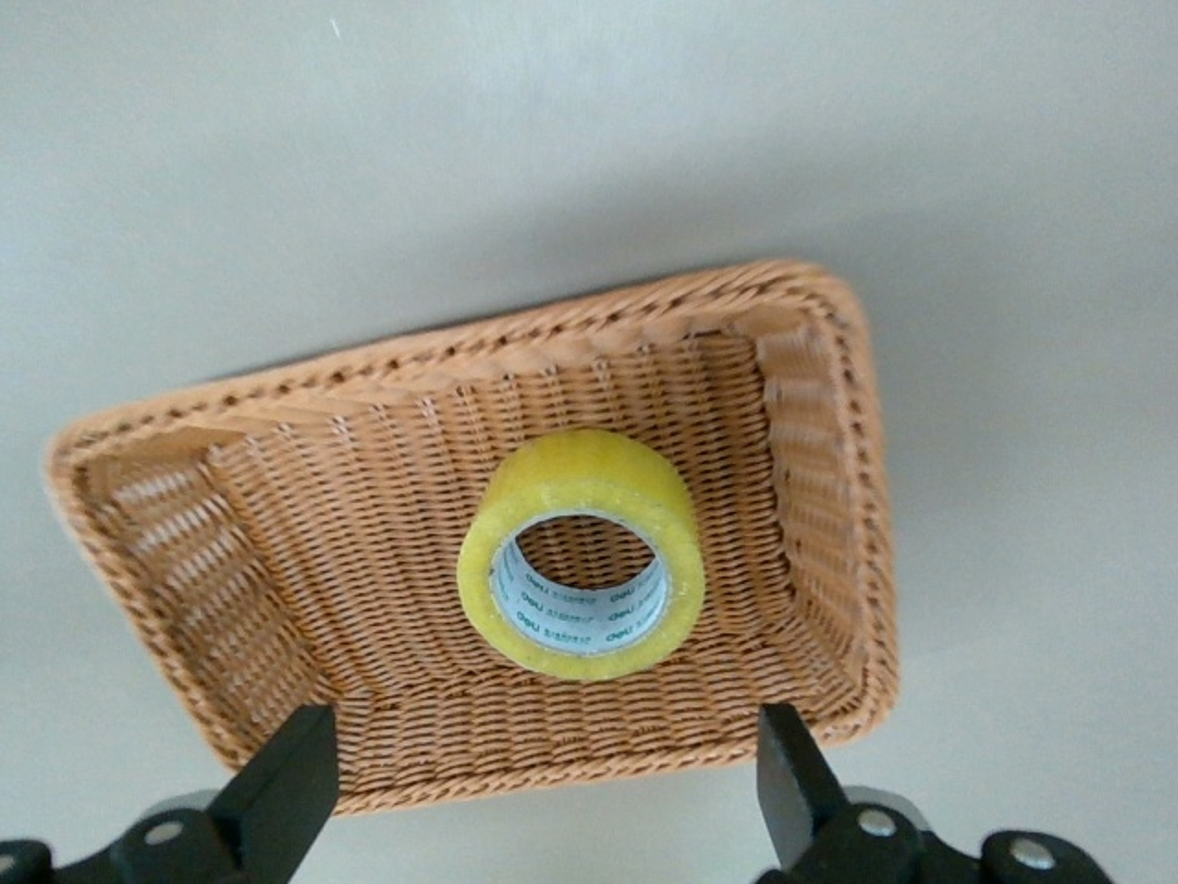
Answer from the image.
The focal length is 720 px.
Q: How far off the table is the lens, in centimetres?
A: Around 31.6cm
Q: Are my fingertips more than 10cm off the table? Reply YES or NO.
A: YES
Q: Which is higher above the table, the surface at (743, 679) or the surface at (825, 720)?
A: The surface at (825, 720)
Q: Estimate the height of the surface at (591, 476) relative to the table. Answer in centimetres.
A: Around 5.9cm
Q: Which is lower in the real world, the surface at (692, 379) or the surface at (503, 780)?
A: The surface at (692, 379)
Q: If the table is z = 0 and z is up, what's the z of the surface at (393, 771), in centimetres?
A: Around 4.6cm
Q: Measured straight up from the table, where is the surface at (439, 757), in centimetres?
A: Around 4.3cm
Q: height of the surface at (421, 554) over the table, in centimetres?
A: Around 0.0cm
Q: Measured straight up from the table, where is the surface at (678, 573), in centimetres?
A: Around 6.9cm
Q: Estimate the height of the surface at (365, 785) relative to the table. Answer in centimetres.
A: Around 5.1cm
